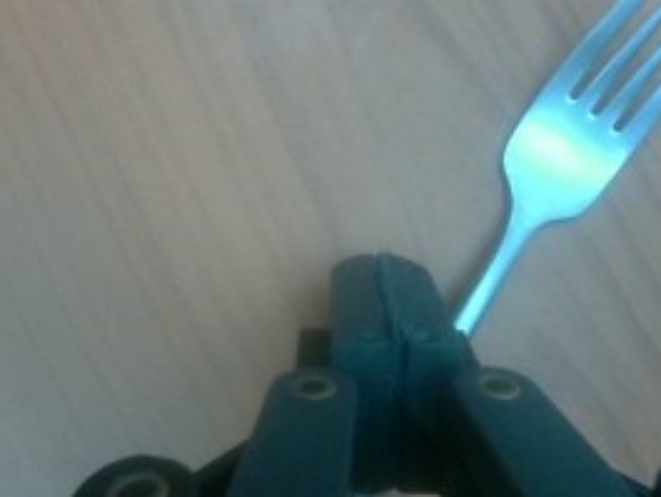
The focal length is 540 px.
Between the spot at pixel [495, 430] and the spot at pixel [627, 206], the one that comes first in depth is the spot at pixel [495, 430].
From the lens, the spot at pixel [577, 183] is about 4.7 inches away.
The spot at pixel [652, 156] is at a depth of 4.8 inches.
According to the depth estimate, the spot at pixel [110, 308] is 4.3 inches from the camera.
